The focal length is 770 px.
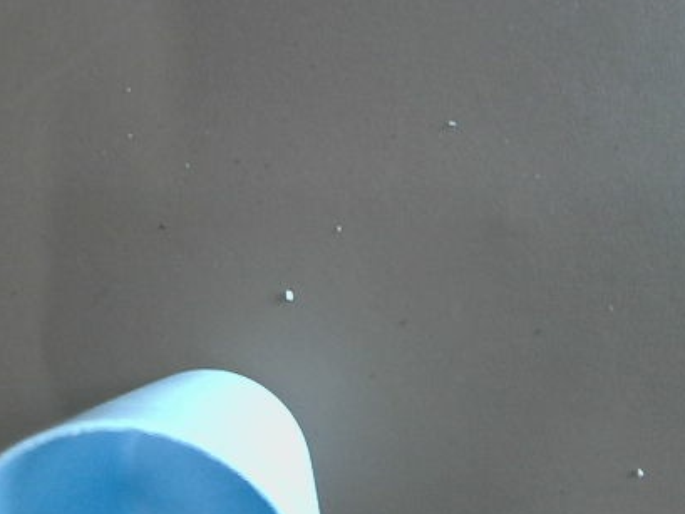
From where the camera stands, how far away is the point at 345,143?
0.21 metres

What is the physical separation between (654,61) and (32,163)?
176 mm

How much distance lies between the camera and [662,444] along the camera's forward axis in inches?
8.75

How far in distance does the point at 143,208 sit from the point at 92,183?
1.6 centimetres

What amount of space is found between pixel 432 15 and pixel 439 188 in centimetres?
4.8

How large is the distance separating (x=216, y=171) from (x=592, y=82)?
0.11 metres

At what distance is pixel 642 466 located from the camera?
223 millimetres

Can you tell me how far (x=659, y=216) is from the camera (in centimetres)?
21.5

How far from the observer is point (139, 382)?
224 millimetres

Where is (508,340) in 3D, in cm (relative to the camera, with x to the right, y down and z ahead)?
(4.6, 2.3, 22.0)

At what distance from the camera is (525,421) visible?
222 millimetres

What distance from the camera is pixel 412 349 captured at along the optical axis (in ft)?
0.72

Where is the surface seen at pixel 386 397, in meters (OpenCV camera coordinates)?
(0.012, 0.039, 0.223)

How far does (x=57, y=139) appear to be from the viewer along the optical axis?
21.7cm

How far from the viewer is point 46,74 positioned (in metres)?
0.21

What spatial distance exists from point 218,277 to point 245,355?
24mm

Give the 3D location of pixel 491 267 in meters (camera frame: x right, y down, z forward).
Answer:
(0.041, 0.003, 0.218)
